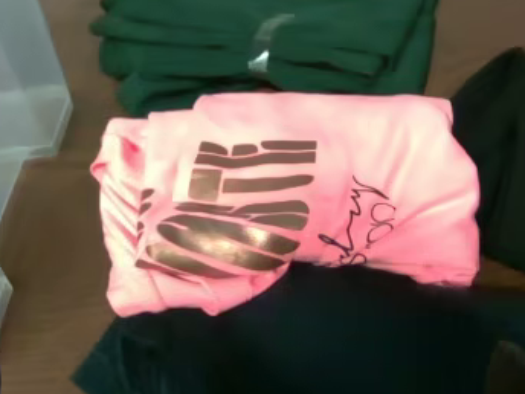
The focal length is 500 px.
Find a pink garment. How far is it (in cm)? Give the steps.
Location: (261, 179)
Edges: (103, 217), (475, 174)
Apparent span = √((475 − 103)² + (217 − 174)²) = 374 px
True span ≈ 17.9 cm
Distance = focal length × true span / apparent span = 500 × 17.9 / 374 = 23.9 cm
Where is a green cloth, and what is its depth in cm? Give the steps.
Location: (190, 8)
Edges: (91, 31), (429, 55)
Apparent span = √((429 − 91)² + (55 − 31)²) = 339 px
True span ≈ 25.0 cm
Distance = focal length × true span / apparent span = 500 × 25.0 / 339 = 36.9 cm
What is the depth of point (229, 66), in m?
0.338
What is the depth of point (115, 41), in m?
0.374
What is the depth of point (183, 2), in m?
0.376
